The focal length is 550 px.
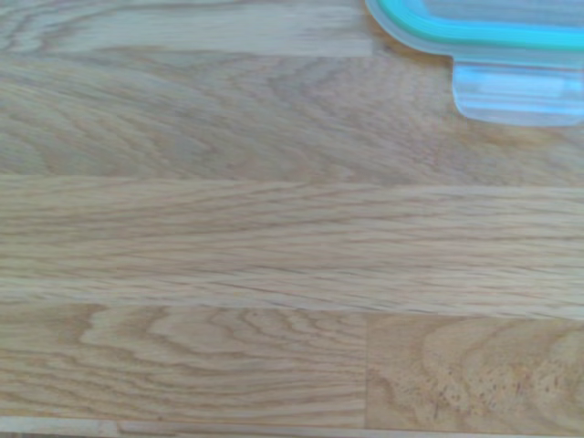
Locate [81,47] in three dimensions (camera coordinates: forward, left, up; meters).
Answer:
(0.222, 0.088, 0.070)

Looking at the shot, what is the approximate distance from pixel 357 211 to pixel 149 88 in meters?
0.10

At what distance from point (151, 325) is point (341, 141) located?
10.4cm

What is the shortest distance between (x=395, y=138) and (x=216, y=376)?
117 millimetres

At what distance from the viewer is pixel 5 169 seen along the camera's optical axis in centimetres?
22.0

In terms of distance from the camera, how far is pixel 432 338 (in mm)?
212

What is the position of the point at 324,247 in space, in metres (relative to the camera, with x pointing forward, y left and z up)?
(0.214, -0.010, -0.010)

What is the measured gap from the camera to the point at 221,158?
0.713 ft

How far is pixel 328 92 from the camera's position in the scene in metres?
0.22

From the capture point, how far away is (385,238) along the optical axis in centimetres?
21.4

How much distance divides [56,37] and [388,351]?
182mm

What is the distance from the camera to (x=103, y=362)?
0.21m

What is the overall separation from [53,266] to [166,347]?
55mm

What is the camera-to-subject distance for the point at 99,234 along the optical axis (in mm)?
217

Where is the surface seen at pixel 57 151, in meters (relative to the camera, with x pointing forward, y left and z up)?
(0.220, 0.096, 0.029)

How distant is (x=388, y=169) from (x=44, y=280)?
142mm

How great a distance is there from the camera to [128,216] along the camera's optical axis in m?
0.22

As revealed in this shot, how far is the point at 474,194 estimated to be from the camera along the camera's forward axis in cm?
21.4
